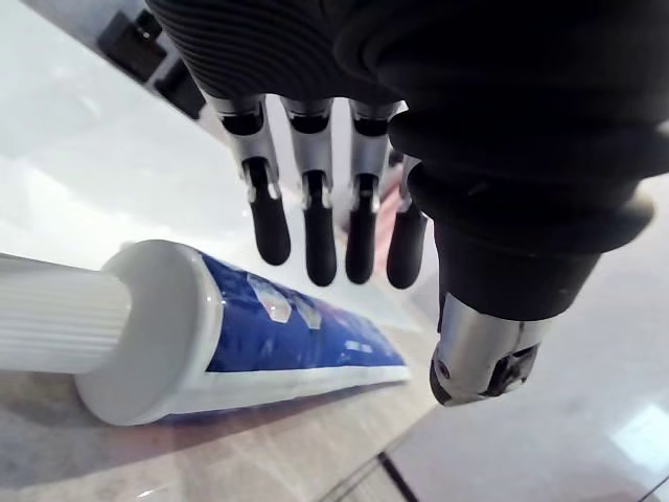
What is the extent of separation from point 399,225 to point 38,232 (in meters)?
0.252

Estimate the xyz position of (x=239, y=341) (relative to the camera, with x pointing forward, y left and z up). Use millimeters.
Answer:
(78, 26, -20)

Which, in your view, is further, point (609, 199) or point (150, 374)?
point (150, 374)

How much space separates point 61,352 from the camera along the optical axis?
6.2 cm

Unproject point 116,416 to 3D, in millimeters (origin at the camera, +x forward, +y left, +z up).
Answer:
(65, 47, -32)

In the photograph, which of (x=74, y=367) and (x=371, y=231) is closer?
(x=74, y=367)

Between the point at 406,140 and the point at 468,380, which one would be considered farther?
the point at 468,380

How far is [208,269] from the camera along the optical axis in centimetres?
8.1

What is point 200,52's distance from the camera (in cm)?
6.1

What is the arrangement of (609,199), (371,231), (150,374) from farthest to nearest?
(371,231)
(150,374)
(609,199)

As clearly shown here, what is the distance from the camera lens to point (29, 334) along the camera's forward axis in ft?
0.190

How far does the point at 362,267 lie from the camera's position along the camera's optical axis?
15.2 centimetres

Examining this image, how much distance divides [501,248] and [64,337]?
0.084 m

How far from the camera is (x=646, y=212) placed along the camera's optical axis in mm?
46

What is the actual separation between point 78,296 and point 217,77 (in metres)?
0.056

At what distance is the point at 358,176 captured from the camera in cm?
13.0

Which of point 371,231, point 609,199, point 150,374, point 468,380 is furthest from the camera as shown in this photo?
point 371,231

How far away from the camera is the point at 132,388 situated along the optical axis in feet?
0.219

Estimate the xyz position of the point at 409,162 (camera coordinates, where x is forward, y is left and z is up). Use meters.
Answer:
(0.093, -0.019, 0.029)

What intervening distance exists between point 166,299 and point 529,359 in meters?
0.092

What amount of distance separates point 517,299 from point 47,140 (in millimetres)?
342

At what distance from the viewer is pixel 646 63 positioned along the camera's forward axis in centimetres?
3.6
